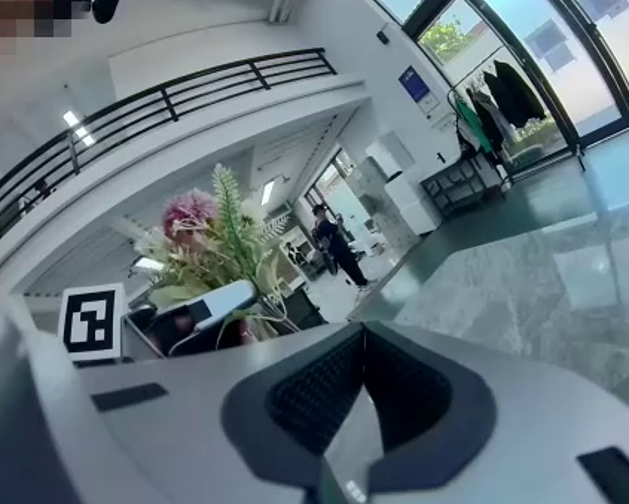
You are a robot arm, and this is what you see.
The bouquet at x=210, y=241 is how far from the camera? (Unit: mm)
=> Approx. 252 millimeters
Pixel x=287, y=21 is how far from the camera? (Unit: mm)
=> Approx. 3205 millimeters
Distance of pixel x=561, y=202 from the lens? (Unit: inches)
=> Approx. 45.8 inches
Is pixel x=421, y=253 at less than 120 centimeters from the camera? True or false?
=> False
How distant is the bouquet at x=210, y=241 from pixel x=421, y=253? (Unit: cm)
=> Approx. 319.5 centimeters
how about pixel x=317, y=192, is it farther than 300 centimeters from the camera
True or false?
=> True
